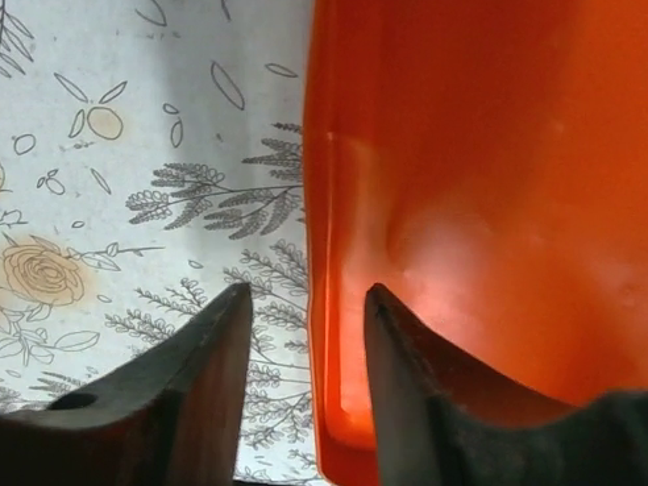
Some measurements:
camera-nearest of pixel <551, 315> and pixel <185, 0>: pixel <185, 0>
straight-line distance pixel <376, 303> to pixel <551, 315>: 6 centimeters
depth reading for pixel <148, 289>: 18 centimeters
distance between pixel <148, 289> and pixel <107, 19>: 8 centimeters
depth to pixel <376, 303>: 13 centimeters
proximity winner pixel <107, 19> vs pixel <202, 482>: pixel <202, 482>
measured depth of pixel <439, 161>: 14 centimeters
